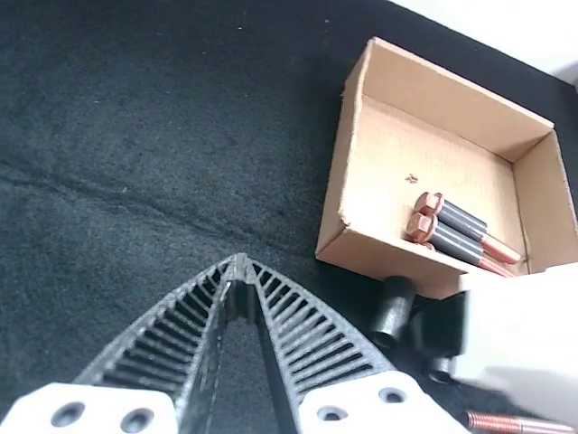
distance from camera to the box @ column 433, row 181?
281mm
Is the point at column 51, row 362 less than 90mm out from the lens? Yes or no?
no
how far away is the point at column 225, row 96 from the camera in this shot
257mm
What depth does the camera see the point at column 97, row 38 at?
243mm
How far off is the point at column 209, row 180 from whoever took this picture?
222mm
